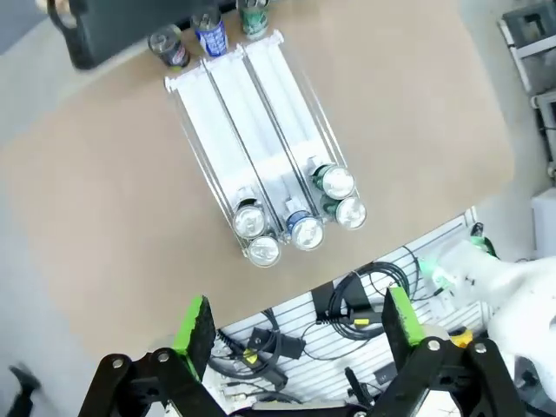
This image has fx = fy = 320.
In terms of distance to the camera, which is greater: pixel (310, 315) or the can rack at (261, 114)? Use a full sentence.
Between pixel (310, 315) and the can rack at (261, 114), the more distant from the lens is pixel (310, 315).

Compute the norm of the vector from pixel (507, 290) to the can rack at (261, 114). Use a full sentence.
The Euclidean distance from pixel (507, 290) to the can rack at (261, 114) measures 64.1 cm.

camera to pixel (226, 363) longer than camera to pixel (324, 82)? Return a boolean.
True

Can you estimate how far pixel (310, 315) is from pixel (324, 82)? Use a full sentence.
Pixel (324, 82) and pixel (310, 315) sit about 58.0 cm from each other.

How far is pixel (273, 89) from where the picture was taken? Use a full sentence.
Pixel (273, 89) lies at roughly 56.9 cm from the camera.

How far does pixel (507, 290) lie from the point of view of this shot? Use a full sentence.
Pixel (507, 290) sits 54.1 cm from the camera.

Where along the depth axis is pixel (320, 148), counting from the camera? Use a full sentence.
The z-distance from the camera to pixel (320, 148) is 59.3 cm.

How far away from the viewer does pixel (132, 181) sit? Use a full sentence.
From the viewpoint of this photo, pixel (132, 181) is 58.3 cm away.

